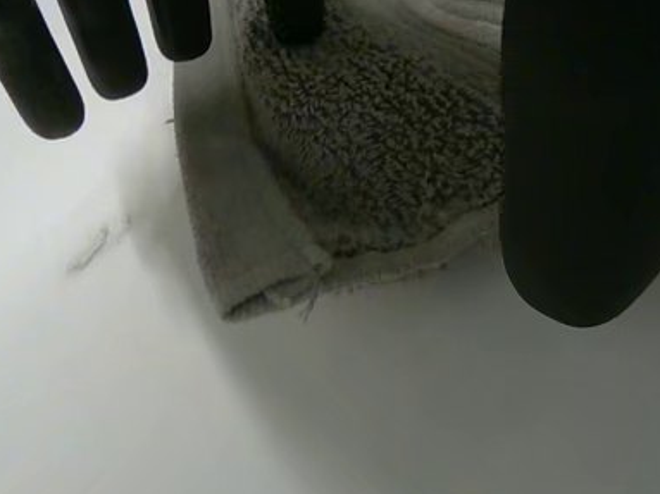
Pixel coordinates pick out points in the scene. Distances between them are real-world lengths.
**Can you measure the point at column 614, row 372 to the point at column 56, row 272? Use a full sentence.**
A straight line from the point at column 614, row 372 to the point at column 56, row 272 would be 15.8 centimeters long.

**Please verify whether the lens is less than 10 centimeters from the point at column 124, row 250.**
no

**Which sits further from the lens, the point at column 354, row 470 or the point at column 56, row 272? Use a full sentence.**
In this photo, of the point at column 56, row 272 and the point at column 354, row 470, the more distant one is the point at column 56, row 272.

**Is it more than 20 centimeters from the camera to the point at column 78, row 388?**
no

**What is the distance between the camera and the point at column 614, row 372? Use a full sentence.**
In this image, the depth of the point at column 614, row 372 is roughly 11.2 centimeters.

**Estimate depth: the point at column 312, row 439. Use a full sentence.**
From the look of it, the point at column 312, row 439 is 12.7 centimeters from the camera.

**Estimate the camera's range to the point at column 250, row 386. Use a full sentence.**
The camera's distance to the point at column 250, row 386 comes out to 14.0 centimeters.

